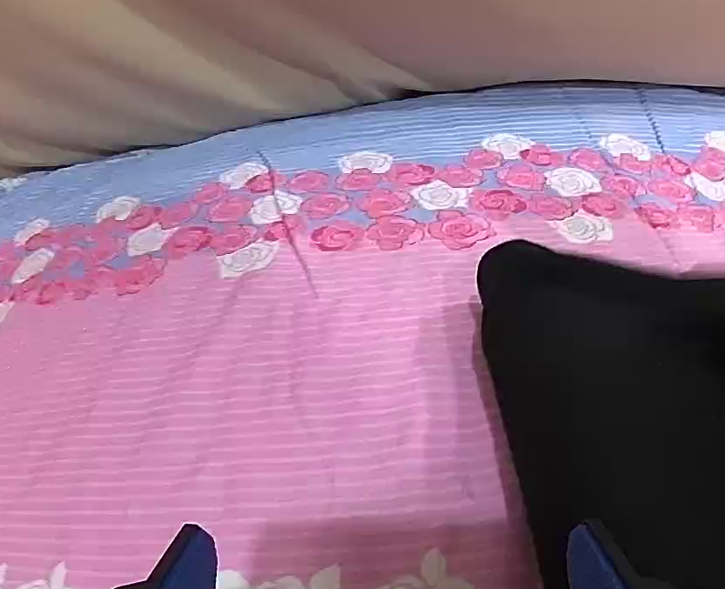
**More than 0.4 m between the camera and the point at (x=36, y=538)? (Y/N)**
N

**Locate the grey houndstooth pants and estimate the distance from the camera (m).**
not in frame

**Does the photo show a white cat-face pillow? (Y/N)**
N

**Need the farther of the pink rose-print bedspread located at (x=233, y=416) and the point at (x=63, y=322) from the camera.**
point at (x=63, y=322)

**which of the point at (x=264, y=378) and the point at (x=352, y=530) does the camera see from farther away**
point at (x=264, y=378)

